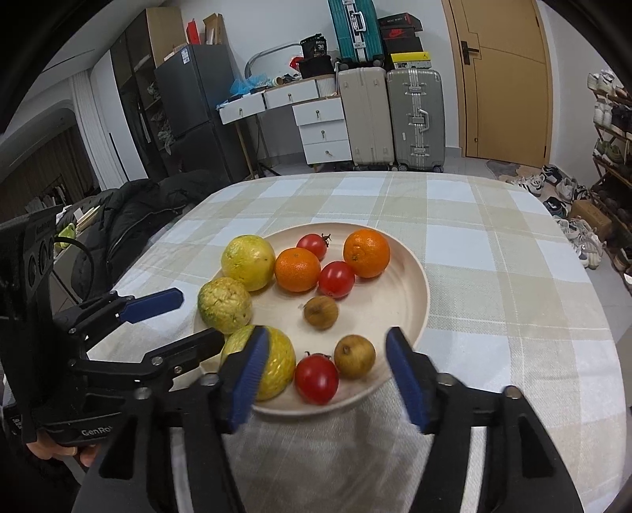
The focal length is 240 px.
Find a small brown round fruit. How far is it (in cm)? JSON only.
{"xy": [354, 355], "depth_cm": 14.2}
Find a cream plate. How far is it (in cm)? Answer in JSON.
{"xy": [395, 298], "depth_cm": 19.4}
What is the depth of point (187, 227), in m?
0.407
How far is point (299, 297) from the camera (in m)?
0.218
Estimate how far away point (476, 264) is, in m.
0.211
